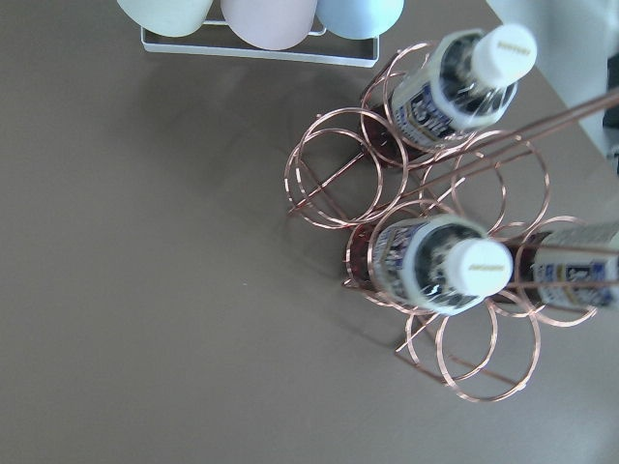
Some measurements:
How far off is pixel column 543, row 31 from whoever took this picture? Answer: 49.0 centimeters
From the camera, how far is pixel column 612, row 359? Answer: 45.5 centimeters
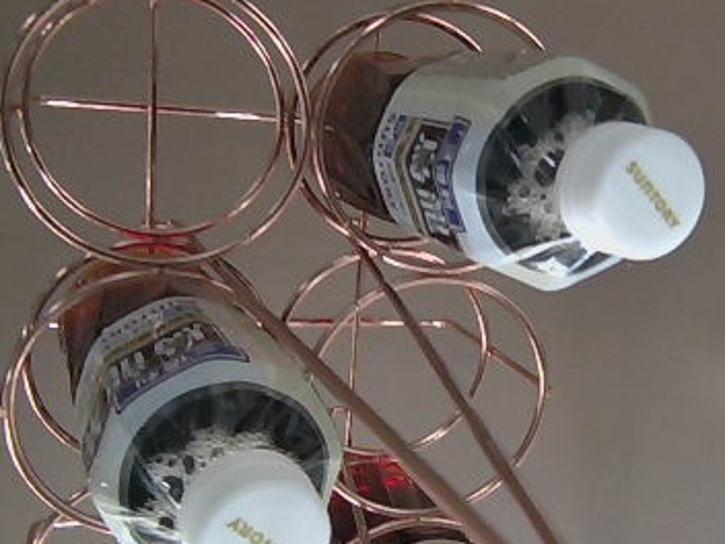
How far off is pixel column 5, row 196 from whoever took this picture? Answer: 52.6 centimeters
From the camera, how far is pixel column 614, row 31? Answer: 55.1 centimeters
